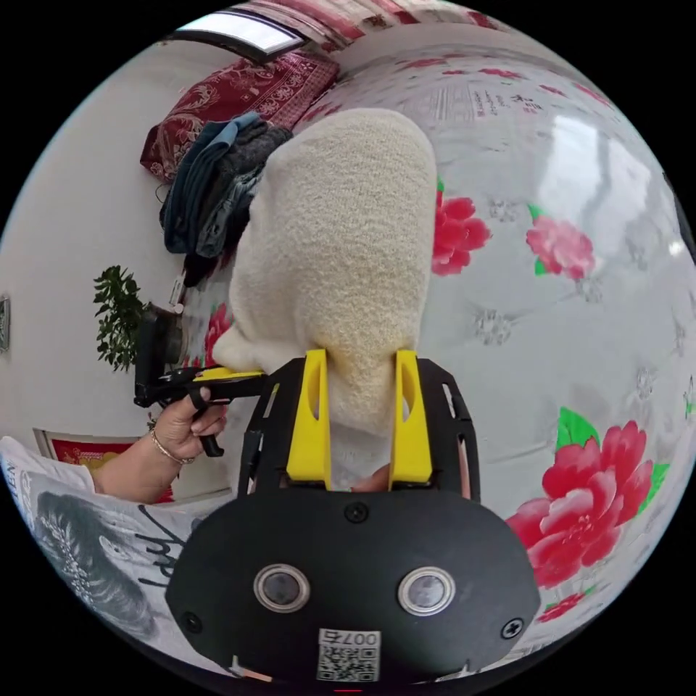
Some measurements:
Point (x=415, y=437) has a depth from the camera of 6.8 cm.
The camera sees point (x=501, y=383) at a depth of 13.5 cm.
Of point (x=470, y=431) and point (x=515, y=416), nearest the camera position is point (x=470, y=431).
